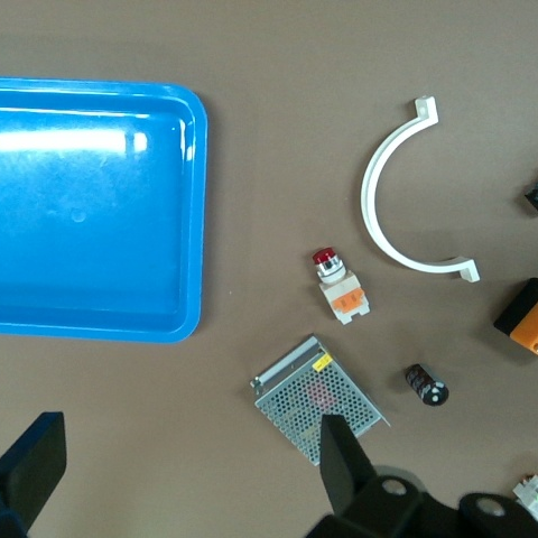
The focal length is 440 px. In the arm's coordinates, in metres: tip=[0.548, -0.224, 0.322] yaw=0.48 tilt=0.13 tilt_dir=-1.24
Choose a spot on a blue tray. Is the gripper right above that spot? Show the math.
Blue tray: pixel (43, 201)
Where the gripper would land: (215, 267)
Gap right in the picture ≈ -0.185 m
Gap up in the picture ≈ 0.077 m
Picture right, in the arm's axes = (cos(yaw), sin(yaw)) = (cos(0.48), sin(0.48)) = (0.887, 0.462)
Picture up, in the arm's axes = (-sin(yaw), cos(yaw)) = (-0.462, 0.887)
Move = gap right × picture right + gap up × picture up = -0.185 × (0.887, 0.462) + 0.077 × (-0.462, 0.887) = (-0.200, -0.017) m
New position = tip + move = (0.548, -0.224) + (-0.200, -0.017) = (0.348, -0.241) m
Length of the move = √((-0.200)² + (-0.017)²) = 0.201 m
Lined up (within 0.02 m)? 0.201 ≥ 0.02, so no
